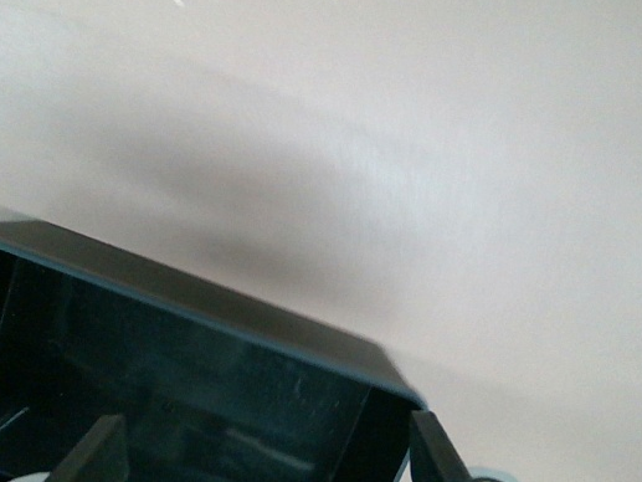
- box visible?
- Yes.
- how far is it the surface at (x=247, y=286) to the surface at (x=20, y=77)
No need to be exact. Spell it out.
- Twenty-three centimetres.
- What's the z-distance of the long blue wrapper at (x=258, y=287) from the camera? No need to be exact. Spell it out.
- No long blue wrapper in view.
